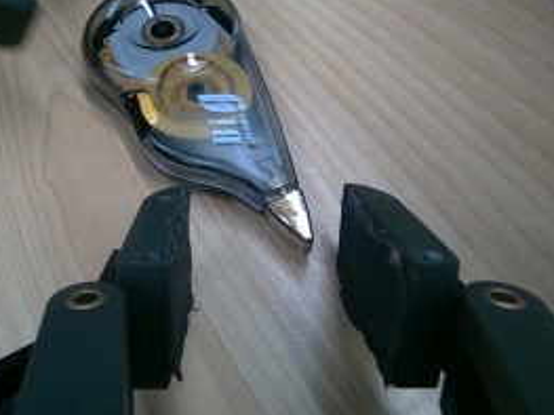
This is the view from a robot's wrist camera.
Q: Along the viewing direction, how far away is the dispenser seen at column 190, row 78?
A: I'd say 0.113 m.
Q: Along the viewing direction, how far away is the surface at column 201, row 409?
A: I'd say 0.096 m.
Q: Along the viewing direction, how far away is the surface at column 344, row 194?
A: I'd say 0.092 m.
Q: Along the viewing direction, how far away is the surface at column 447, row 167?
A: I'd say 0.130 m.
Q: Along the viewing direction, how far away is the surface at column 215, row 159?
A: I'd say 0.100 m.
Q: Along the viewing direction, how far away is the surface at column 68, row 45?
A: I'd say 0.150 m.
